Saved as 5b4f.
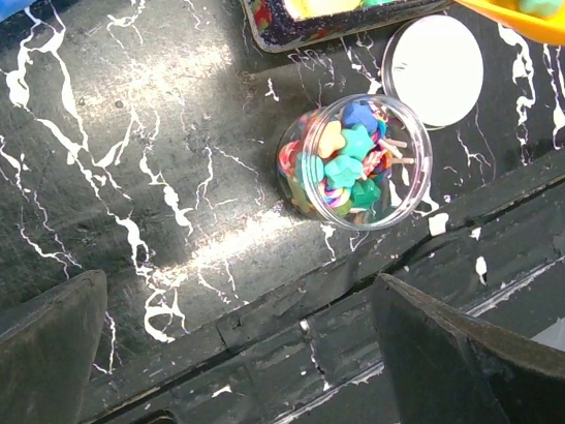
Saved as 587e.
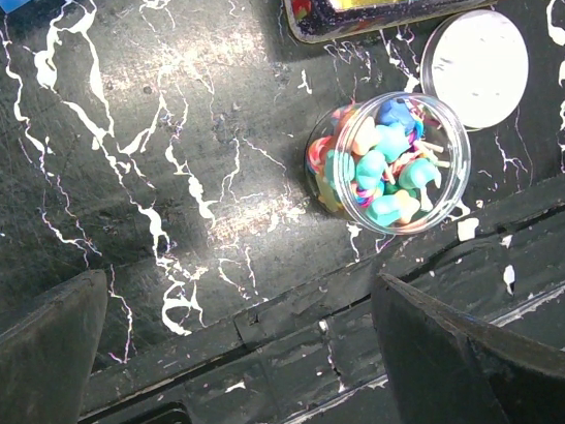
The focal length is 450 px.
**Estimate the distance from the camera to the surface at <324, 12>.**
25.4 centimetres.

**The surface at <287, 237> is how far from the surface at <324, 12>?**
14.1 centimetres.

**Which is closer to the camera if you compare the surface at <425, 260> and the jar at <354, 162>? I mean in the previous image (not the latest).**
The jar at <354, 162>.

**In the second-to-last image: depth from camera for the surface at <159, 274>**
29.1 centimetres.

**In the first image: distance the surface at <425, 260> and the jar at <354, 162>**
13.7 centimetres.

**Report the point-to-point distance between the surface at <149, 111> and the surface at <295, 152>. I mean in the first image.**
9.8 centimetres.

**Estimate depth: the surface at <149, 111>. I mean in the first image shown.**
28.3 centimetres.

